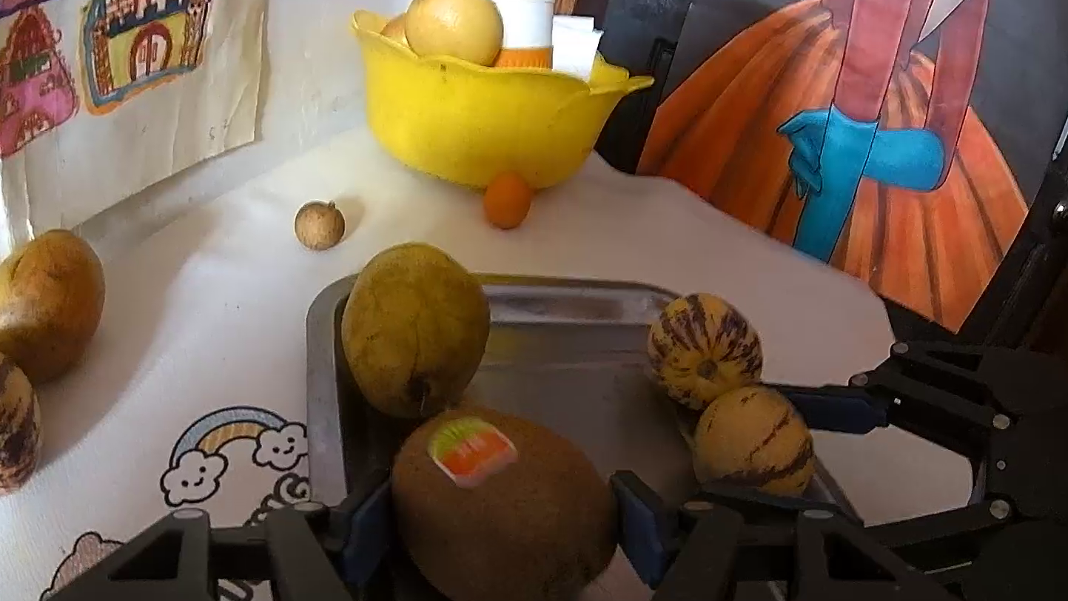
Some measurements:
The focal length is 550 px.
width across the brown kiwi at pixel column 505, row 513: 2.3 inches
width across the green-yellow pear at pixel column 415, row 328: 2.1 inches
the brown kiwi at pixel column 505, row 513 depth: 4.7 inches
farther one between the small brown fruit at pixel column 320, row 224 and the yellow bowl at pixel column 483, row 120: the yellow bowl
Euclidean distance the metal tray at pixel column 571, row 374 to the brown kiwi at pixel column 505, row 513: 5.1 inches
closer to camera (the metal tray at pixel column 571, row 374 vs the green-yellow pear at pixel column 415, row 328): the green-yellow pear
